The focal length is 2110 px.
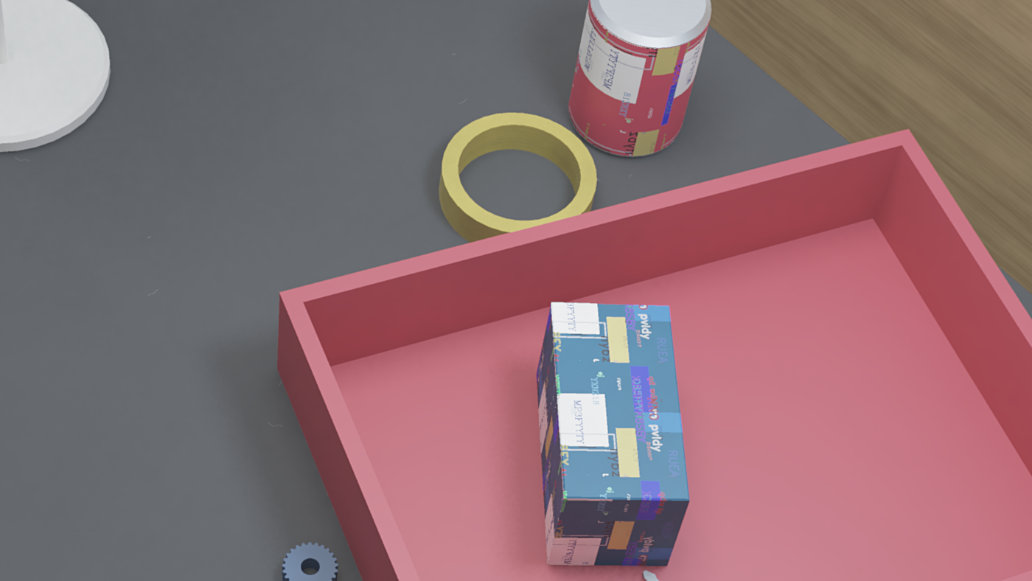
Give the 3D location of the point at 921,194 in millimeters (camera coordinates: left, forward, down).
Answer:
(-243, 1264, -58)

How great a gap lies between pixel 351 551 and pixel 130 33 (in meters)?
0.402

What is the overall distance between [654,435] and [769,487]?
0.358 feet

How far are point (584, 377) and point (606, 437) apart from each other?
1.54 inches

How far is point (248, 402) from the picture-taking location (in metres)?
1.201

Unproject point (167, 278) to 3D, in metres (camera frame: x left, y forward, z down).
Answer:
(0.206, 1.246, -0.007)

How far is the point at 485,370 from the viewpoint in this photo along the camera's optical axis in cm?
122.8

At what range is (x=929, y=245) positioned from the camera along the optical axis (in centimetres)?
126.9

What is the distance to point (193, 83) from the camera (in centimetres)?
133.6

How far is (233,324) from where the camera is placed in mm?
1231

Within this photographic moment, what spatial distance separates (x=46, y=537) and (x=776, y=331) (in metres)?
0.444

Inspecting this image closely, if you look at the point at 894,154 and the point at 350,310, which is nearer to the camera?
the point at 350,310

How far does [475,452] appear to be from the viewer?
119.4 cm

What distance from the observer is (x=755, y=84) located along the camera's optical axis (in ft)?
4.556

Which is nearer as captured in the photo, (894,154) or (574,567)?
(574,567)

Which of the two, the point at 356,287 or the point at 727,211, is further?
the point at 727,211

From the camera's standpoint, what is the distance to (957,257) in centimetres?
124.2
